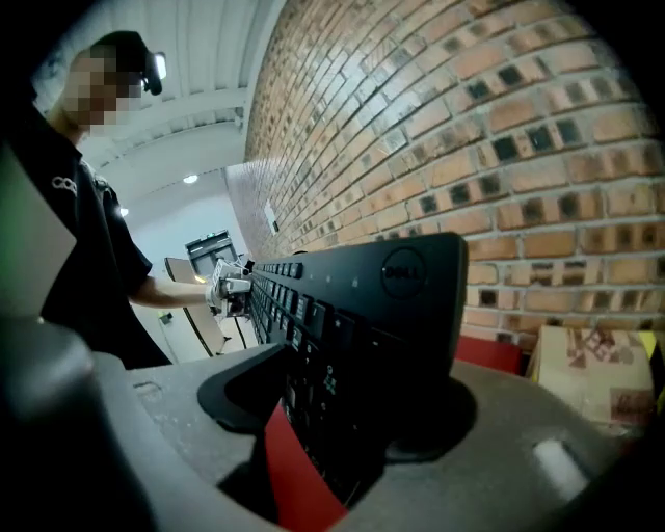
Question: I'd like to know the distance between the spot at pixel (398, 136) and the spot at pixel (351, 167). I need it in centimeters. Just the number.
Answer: 19.5

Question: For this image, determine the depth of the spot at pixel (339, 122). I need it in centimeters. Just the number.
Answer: 42.2

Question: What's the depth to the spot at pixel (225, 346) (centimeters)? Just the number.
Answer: 235.0

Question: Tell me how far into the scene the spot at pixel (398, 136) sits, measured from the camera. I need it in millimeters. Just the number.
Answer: 312

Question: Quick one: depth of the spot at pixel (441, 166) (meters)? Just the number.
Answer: 0.273

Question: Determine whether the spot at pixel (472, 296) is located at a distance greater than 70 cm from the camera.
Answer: No

